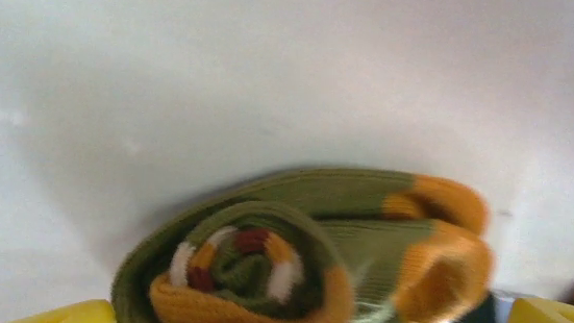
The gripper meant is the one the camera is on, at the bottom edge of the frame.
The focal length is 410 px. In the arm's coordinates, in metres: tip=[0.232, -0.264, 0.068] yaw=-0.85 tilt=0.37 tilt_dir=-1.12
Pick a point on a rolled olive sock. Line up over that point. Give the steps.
Rolled olive sock: at (283, 283)
Where the gripper would land: (278, 249)
Gap right in the image ≈ -0.001 m
Gap up in the image ≈ -0.006 m
Image right, in the arm's axes = (cos(yaw), sin(yaw)) = (cos(-0.85), sin(-0.85)) = (0.660, -0.751)
Image up, in the arm's axes = (-sin(yaw), cos(yaw)) = (0.751, 0.660)
Move = gap right · image right + gap up · image up = -0.001 · (0.660, -0.751) + (-0.006) · (0.751, 0.660) = (-0.005, -0.003) m
Target = tip + move = (0.232, -0.264) + (-0.005, -0.003) = (0.227, -0.267) m
Length of the move = √((-0.005)² + (-0.003)²) = 0.006 m
Lined up before the move (within 0.02 m)? 0.006 < 0.02, so yes
